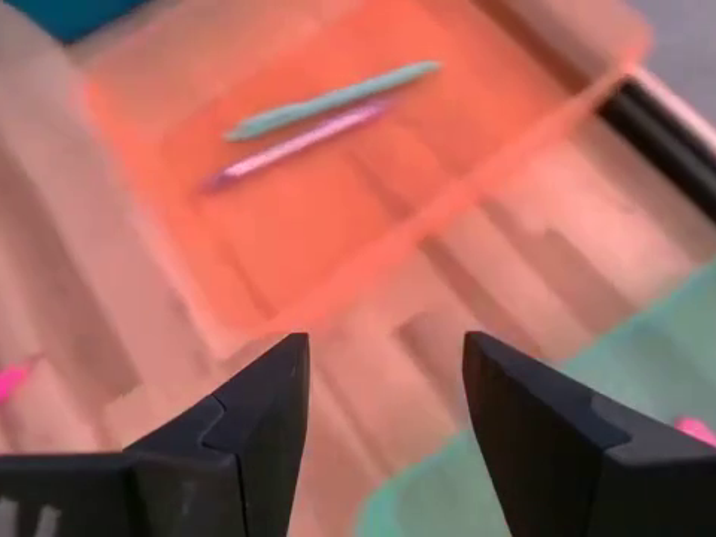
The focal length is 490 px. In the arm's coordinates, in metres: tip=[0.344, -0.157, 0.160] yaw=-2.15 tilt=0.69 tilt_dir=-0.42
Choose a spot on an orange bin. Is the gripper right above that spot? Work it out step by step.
Orange bin: at (285, 240)
Going straight down, the gripper lands at: (406, 397)
Error right in the picture ≈ -0.070 m
Error up in the picture ≈ 0.095 m
Picture right, in the arm's axes = (cos(yaw), sin(yaw)) = (cos(-2.15), sin(-2.15)) = (-0.547, -0.837)
Picture up, in the arm's axes = (-sin(yaw), cos(yaw)) = (0.837, -0.547)
Move = error right · picture right + error up · picture up = -0.070 · (-0.547, -0.837) + 0.095 · (0.837, -0.547) = (0.118, 0.007) m
Goal = tip + move = (0.344, -0.157) + (0.118, 0.007) = (0.462, -0.150) m
Length of the move = √(0.118² + 0.007²) = 0.118 m
Lined up (within 0.02 m)? 0.118 ≥ 0.02, so no
